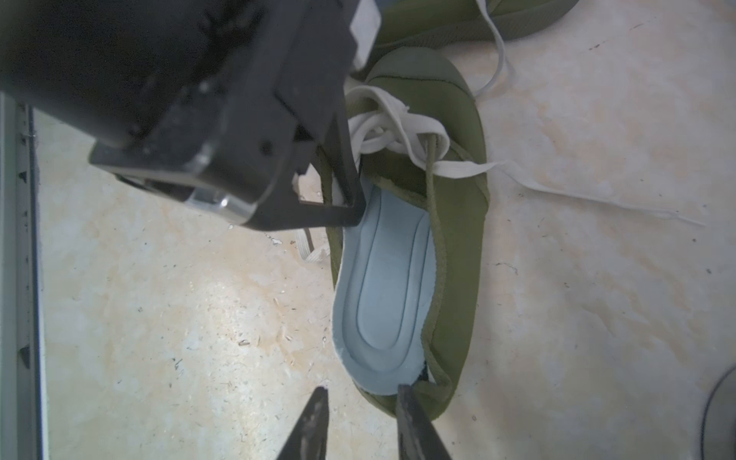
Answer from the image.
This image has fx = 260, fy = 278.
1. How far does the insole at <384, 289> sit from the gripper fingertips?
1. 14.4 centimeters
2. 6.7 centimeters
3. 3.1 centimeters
2
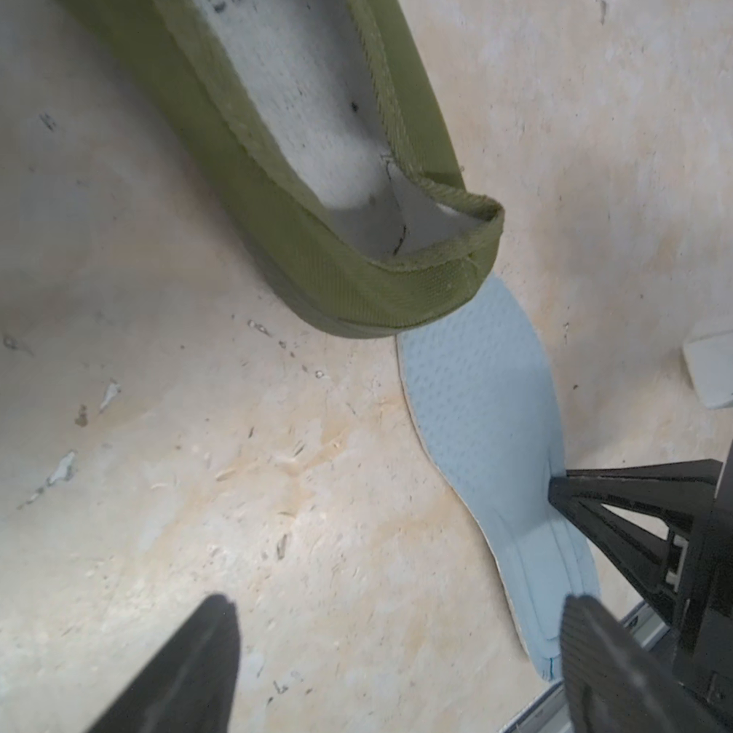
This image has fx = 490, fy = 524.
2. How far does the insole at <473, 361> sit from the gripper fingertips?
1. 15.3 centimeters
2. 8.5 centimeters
1
